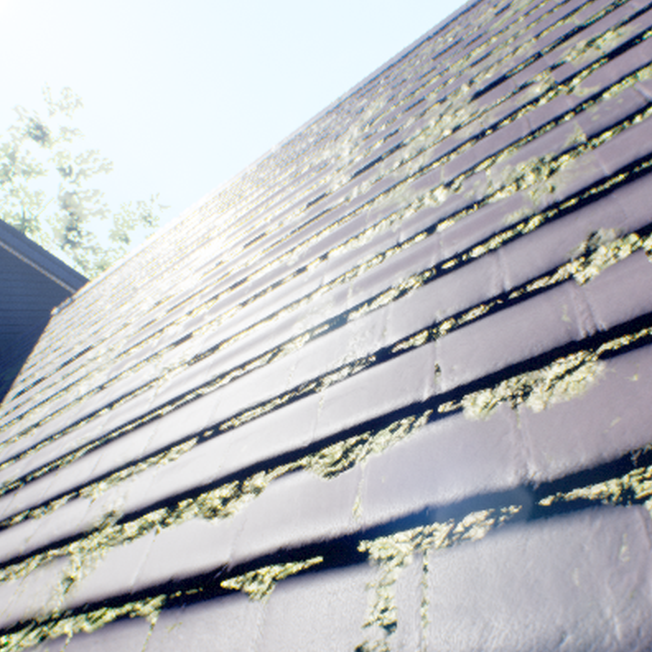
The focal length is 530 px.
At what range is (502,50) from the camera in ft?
11.5

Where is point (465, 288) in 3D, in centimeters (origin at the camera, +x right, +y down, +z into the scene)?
(44, -11, 166)

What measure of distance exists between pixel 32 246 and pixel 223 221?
7.70 m

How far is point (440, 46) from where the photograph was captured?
4.90 meters

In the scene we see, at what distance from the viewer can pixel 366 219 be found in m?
2.74

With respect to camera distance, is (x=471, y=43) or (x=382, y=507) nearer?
(x=382, y=507)

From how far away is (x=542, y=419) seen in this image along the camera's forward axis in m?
1.07

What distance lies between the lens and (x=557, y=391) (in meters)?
1.10

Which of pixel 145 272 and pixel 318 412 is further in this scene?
pixel 145 272

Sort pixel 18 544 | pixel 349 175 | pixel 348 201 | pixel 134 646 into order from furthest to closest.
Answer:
pixel 349 175 → pixel 348 201 → pixel 18 544 → pixel 134 646

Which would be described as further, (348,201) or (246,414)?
(348,201)

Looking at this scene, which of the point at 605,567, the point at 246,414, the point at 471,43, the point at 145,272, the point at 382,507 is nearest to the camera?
the point at 605,567

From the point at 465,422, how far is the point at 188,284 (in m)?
3.41

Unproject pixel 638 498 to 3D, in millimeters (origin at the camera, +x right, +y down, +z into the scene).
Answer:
(524, 288, 810)

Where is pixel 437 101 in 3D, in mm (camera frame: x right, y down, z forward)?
(740, -1433, 3592)

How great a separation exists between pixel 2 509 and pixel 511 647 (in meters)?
3.13

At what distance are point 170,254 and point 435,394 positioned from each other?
16.6ft

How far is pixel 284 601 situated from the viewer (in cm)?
114

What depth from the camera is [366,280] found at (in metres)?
2.19

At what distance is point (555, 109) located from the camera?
2257 mm

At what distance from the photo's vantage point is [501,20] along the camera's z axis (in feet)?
13.6

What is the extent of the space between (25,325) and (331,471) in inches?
443

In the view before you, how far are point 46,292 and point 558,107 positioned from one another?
11.6m
